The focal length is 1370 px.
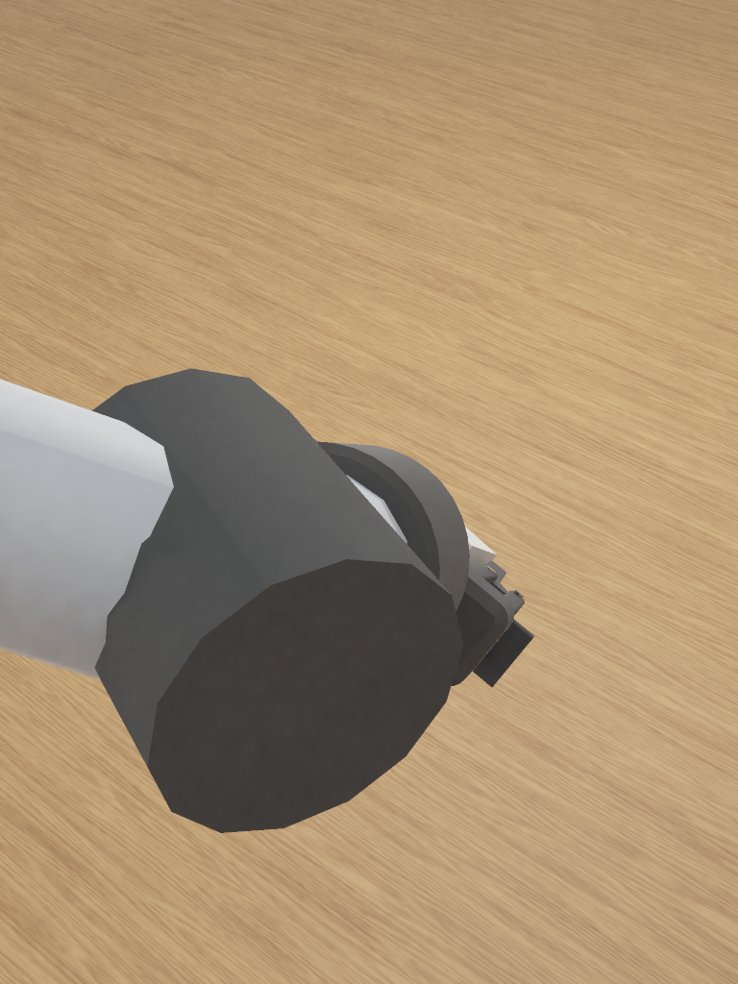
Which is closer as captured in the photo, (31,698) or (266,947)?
(266,947)

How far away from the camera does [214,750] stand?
0.959ft

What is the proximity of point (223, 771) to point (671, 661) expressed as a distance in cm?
173.6

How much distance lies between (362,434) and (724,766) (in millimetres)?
898

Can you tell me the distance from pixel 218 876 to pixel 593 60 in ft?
9.714

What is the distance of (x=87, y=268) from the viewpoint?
2887 millimetres

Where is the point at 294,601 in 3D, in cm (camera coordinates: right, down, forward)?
(-1.5, 2.2, 27.9)

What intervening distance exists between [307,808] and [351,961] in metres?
1.327

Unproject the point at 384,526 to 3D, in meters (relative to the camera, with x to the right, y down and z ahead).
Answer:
(0.004, 0.008, 0.311)

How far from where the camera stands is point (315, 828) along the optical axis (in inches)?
67.47

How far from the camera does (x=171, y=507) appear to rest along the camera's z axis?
0.299 meters

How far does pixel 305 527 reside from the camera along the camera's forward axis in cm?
28.8

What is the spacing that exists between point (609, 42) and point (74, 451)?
405.1cm

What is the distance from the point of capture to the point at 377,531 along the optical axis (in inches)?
11.72

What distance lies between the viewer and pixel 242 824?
1.019 feet

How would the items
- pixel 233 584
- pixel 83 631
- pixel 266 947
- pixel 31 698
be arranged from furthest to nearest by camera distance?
pixel 31 698 → pixel 266 947 → pixel 83 631 → pixel 233 584

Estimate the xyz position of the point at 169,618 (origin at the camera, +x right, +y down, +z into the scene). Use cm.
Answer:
(-4.1, 2.6, 28.1)

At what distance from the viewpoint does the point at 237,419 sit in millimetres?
322

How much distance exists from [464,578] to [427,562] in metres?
0.055

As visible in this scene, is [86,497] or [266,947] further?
[266,947]

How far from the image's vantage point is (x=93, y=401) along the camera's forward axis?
248.2cm

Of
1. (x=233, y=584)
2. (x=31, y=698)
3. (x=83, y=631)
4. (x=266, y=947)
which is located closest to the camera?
(x=233, y=584)
